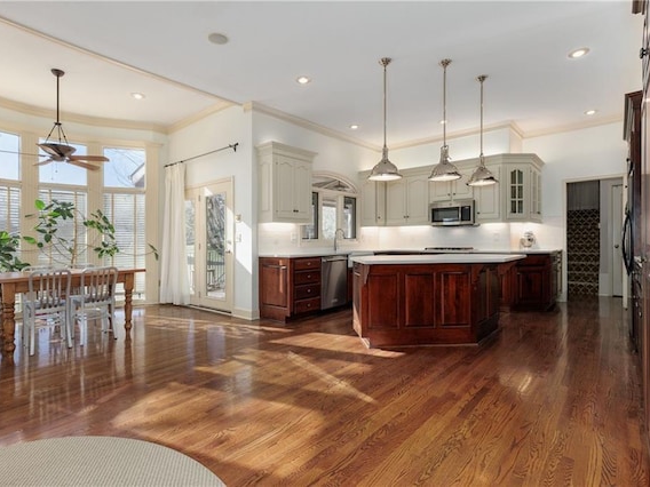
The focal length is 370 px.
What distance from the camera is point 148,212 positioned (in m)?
6.55

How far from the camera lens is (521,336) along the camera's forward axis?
14.3 feet

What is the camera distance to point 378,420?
7.70ft

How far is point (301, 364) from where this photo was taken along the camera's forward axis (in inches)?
132

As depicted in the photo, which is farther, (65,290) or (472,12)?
(65,290)

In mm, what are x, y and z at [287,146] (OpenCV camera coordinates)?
(-540, -1389, 5317)

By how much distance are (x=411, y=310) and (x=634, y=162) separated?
236 centimetres

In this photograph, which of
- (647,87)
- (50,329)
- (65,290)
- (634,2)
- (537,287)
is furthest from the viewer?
(537,287)

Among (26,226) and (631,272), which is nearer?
(631,272)

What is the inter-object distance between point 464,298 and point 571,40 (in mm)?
2733

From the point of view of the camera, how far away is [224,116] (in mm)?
5621

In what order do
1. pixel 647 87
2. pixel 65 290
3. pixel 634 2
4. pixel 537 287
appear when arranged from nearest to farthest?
pixel 647 87 < pixel 634 2 < pixel 65 290 < pixel 537 287

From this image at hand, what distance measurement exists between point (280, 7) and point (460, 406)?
3.35m

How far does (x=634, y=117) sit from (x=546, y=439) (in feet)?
9.69

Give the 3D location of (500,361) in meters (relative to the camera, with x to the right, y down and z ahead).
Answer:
(1.60, 1.08, 3.46)

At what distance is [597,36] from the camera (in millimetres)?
3663

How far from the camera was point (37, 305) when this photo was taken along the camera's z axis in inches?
148

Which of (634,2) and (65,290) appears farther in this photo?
(65,290)

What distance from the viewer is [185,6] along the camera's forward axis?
9.88ft

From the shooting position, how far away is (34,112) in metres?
5.50

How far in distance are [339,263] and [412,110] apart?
2.57 m

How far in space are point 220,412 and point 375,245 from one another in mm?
5736

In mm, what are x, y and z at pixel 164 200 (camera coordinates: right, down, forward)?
(-2946, -785, 6669)
